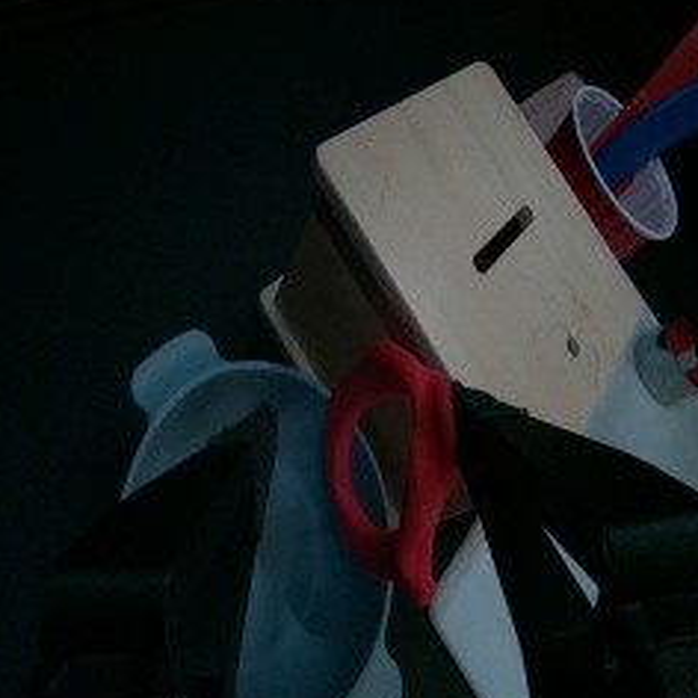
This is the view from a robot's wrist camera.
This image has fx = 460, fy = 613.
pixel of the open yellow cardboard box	Not visible.
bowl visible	1.
